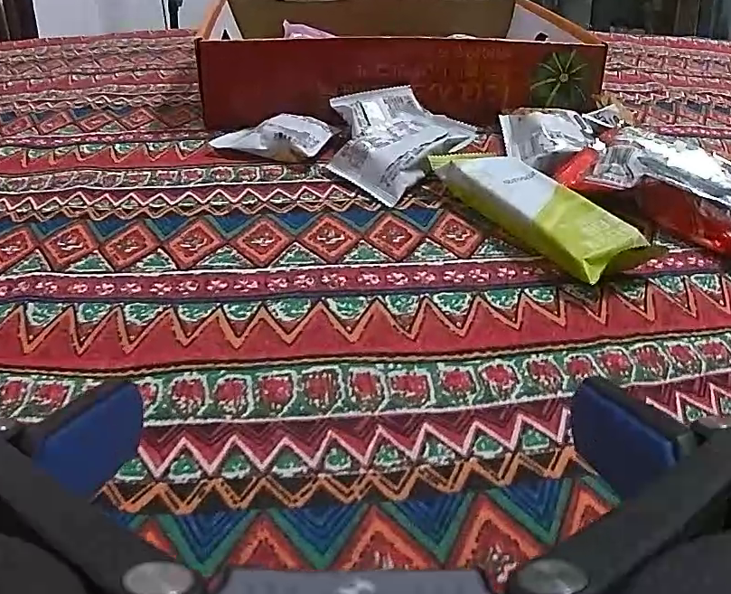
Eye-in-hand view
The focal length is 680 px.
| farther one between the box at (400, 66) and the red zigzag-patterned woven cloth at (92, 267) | box |
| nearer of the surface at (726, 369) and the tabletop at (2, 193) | surface at (726, 369) |
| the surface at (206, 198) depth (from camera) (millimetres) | 396 |
